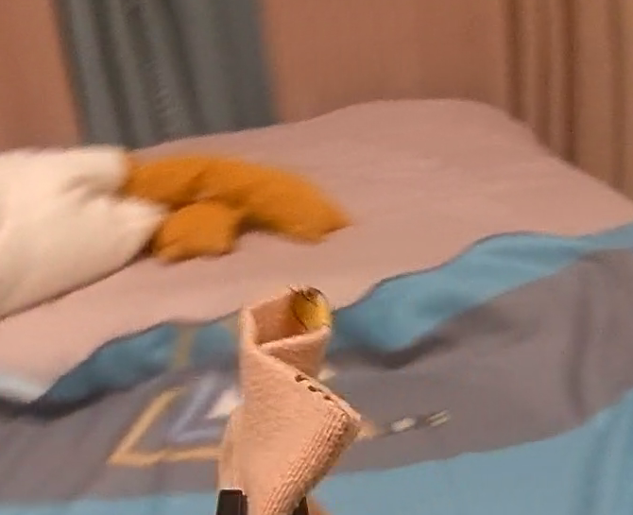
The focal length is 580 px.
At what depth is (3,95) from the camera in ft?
3.901

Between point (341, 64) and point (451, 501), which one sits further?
point (341, 64)

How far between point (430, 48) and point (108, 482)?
1144mm

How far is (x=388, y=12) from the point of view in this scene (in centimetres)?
122.7

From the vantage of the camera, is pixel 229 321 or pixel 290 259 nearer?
pixel 229 321

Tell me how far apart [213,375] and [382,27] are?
957 millimetres

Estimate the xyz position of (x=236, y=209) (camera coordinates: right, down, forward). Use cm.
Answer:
(-10.3, -6.4, 76.2)

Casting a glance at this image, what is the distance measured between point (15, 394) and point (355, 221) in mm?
493

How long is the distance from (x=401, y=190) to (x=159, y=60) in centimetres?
64.3

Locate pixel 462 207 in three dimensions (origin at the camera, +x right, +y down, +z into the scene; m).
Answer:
(0.200, -0.072, 0.786)

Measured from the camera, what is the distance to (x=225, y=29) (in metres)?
1.207

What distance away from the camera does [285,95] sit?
4.185 feet

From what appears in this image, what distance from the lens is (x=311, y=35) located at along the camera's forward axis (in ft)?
4.039

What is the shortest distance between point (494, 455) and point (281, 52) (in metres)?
1.029

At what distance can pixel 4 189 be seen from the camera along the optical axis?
0.627 m

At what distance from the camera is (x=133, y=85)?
1.214 meters

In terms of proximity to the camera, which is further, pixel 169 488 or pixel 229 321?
pixel 229 321

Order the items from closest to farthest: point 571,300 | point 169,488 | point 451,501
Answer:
point 451,501, point 169,488, point 571,300

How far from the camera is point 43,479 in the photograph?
18.25 inches

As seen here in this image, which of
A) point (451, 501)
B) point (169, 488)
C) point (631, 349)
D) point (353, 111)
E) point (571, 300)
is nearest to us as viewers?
point (451, 501)

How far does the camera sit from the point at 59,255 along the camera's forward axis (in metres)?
0.643

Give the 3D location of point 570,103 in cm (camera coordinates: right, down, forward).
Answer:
(63.8, -40.6, 134.5)

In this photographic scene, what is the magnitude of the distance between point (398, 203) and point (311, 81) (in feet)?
1.804
